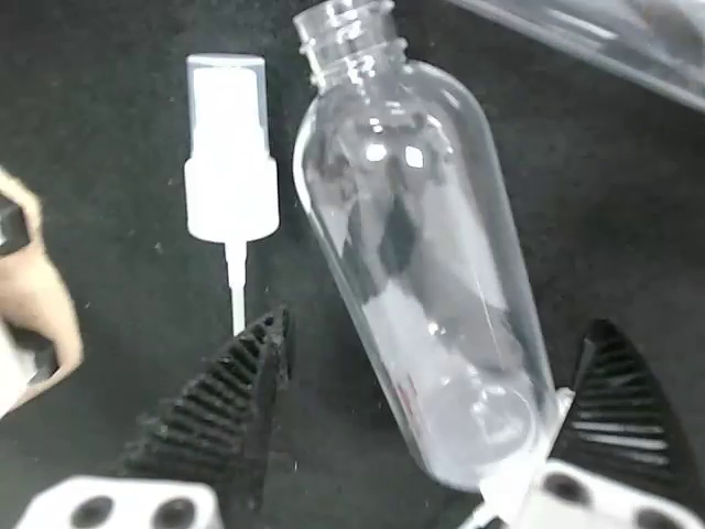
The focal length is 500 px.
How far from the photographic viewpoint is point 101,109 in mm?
137

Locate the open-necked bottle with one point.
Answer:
(419,255)

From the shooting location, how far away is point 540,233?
13.5 centimetres

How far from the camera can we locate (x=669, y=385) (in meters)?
0.152

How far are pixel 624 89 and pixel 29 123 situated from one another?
15.7 cm

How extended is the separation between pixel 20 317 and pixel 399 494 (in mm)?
156

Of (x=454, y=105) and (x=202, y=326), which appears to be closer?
(x=454, y=105)

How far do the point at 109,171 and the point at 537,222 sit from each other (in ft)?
0.397

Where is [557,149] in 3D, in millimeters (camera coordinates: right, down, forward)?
(52, -27, 124)

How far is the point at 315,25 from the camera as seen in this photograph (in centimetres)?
11.6

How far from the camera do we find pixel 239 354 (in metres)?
0.110

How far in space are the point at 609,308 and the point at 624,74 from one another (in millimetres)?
64

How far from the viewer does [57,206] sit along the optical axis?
154 millimetres

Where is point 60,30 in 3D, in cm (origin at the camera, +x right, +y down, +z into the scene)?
(-7.4, -5.9, 12.9)

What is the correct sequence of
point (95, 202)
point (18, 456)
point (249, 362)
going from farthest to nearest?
point (18, 456) → point (95, 202) → point (249, 362)

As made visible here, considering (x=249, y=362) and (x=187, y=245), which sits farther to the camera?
(x=187, y=245)

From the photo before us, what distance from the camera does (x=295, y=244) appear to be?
14.8 centimetres

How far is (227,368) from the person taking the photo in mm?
107
